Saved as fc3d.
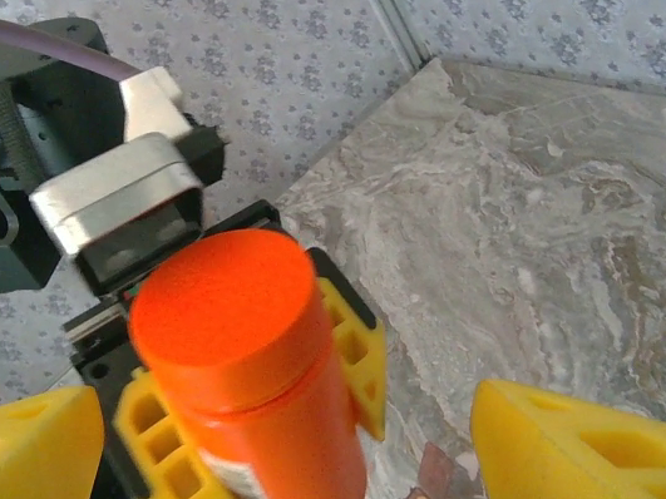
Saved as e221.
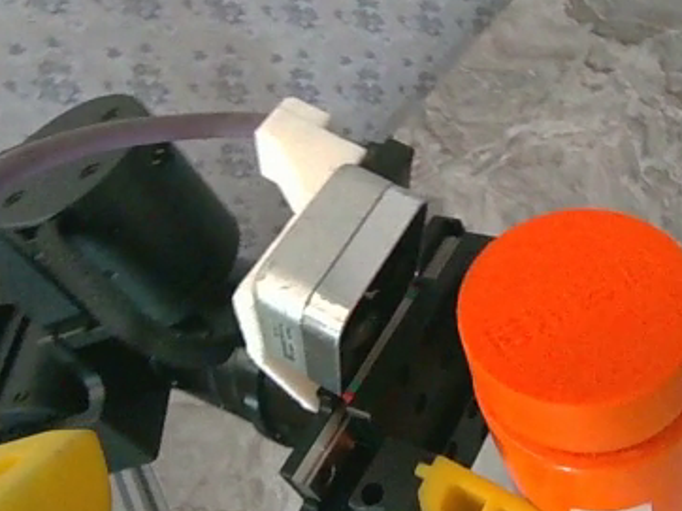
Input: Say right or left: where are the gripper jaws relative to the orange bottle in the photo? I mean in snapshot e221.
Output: Left.
